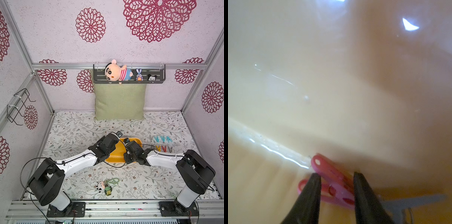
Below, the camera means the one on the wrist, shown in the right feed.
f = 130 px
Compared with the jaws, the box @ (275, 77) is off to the left.
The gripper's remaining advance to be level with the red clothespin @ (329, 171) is one centimetre.
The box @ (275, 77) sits eight centimetres from the camera.
